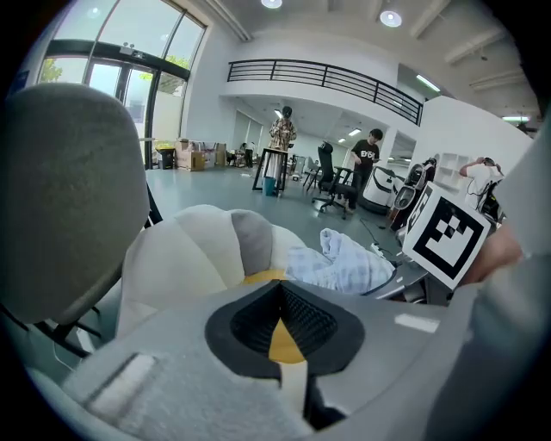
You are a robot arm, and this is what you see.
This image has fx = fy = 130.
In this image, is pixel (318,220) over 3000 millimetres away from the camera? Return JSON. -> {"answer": false}
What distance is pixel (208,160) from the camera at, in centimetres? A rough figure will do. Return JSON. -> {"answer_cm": 307}
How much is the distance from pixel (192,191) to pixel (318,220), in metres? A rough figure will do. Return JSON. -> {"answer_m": 1.72}
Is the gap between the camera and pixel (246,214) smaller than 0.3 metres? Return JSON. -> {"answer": false}
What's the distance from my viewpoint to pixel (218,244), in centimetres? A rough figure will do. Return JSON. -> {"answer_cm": 42}
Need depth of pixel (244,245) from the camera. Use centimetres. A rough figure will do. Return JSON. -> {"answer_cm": 54}
